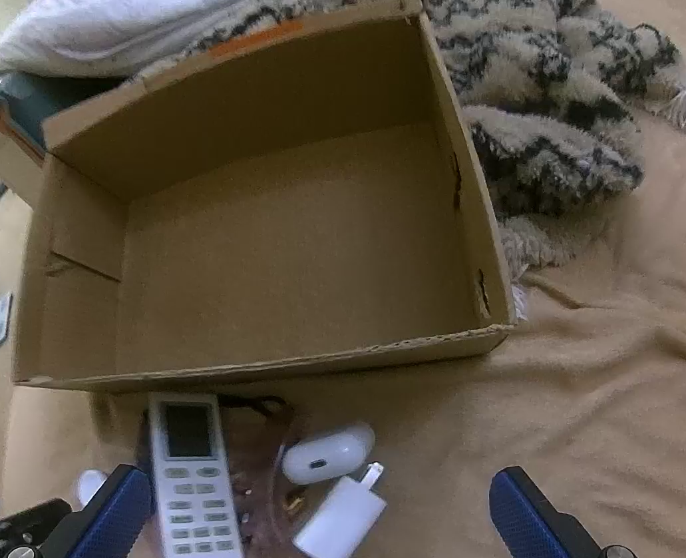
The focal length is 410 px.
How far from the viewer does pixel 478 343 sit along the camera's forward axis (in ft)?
0.533

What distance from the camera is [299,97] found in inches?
10.15

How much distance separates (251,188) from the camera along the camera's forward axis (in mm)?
309

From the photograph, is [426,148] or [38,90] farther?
[38,90]

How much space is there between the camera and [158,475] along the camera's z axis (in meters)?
0.190

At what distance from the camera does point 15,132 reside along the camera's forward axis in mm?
445

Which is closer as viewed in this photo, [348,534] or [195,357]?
[348,534]

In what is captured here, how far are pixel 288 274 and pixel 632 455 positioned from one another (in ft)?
0.794

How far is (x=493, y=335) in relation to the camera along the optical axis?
145 mm

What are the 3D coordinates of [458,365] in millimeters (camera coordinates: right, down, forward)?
(65, 47, 220)

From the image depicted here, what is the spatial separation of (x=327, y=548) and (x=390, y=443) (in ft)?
0.231

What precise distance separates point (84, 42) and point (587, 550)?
27.40 inches

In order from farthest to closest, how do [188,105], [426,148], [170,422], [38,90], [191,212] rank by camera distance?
[38,90] → [191,212] → [426,148] → [188,105] → [170,422]

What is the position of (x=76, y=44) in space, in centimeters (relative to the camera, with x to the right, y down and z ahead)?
(-36.8, -36.5, 43.0)

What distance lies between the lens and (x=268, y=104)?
261 mm

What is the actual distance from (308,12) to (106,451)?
1.489 ft

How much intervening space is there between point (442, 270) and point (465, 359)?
59mm

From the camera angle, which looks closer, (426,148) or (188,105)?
(188,105)

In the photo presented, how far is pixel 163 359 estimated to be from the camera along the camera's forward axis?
0.914 ft

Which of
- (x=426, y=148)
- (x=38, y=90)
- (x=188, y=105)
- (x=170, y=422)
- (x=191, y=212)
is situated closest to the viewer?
(x=170, y=422)

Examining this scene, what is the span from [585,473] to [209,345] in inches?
9.84

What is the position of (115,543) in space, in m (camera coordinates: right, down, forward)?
(-0.055, 0.061, 0.072)

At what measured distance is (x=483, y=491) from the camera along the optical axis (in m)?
0.181
